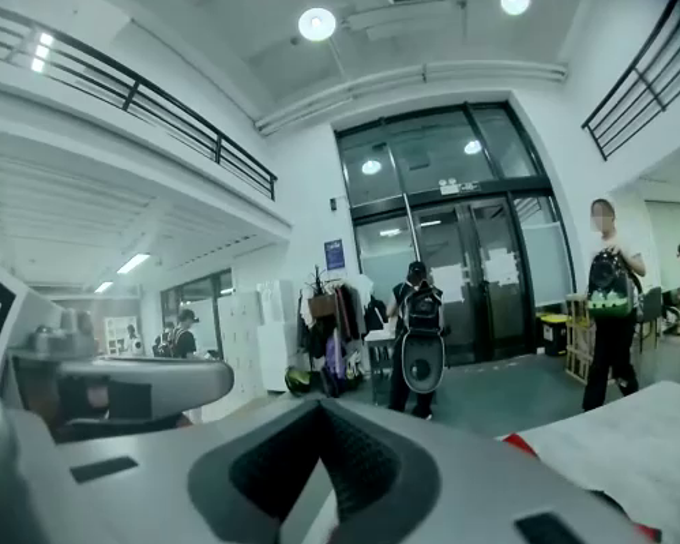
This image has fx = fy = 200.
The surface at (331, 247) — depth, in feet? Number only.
10.2

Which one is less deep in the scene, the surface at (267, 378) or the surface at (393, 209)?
surface at (267, 378)

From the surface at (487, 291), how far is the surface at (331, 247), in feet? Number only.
7.9

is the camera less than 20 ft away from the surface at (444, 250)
yep

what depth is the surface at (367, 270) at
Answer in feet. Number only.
10.6

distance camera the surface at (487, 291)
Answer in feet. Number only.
8.9

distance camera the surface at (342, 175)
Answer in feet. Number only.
10.9

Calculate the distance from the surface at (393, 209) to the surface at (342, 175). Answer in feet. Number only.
3.3

